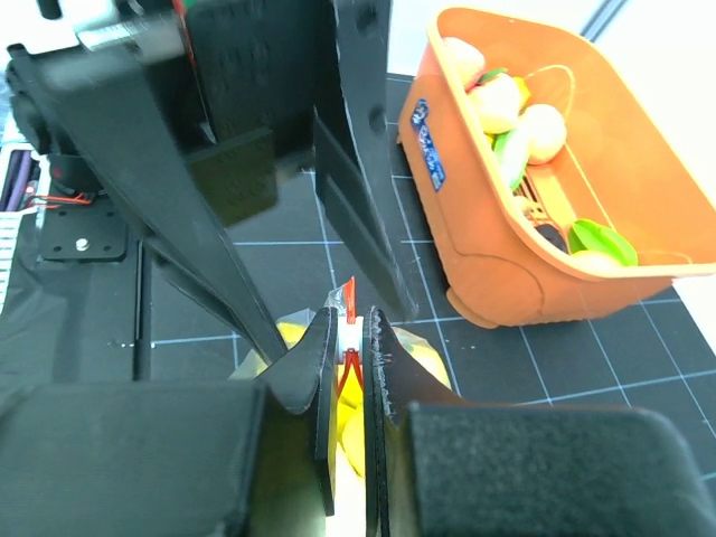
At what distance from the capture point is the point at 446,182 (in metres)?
0.471

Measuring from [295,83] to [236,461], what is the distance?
5.49 inches

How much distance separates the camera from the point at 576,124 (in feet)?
2.000

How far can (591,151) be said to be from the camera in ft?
1.939

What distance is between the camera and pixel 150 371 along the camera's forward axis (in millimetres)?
374

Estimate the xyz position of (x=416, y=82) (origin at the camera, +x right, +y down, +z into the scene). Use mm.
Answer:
(69, -226, 532)

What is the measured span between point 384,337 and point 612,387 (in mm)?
494

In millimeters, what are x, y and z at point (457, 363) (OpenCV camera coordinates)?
(103, 101, 465)

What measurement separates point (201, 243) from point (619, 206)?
0.571 meters

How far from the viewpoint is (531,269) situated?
14.91 inches

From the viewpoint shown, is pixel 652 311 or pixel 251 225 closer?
pixel 251 225

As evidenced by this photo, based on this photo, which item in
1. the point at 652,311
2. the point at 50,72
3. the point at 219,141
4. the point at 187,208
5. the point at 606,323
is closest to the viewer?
the point at 50,72

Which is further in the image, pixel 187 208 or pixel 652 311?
pixel 652 311

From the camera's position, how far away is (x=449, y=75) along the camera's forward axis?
44.2 centimetres

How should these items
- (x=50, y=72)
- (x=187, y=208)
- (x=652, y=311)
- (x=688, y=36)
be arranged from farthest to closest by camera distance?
(x=688, y=36), (x=652, y=311), (x=187, y=208), (x=50, y=72)

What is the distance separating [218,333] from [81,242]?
6.03 inches

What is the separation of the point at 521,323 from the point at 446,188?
0.168 meters

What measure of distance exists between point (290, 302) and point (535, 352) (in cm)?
28.5

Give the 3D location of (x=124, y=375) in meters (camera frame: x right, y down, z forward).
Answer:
(-0.196, 0.090, 0.363)

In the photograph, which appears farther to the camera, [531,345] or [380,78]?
[531,345]

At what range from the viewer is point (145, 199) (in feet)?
0.399

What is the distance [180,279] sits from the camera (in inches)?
7.08

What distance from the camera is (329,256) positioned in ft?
1.595
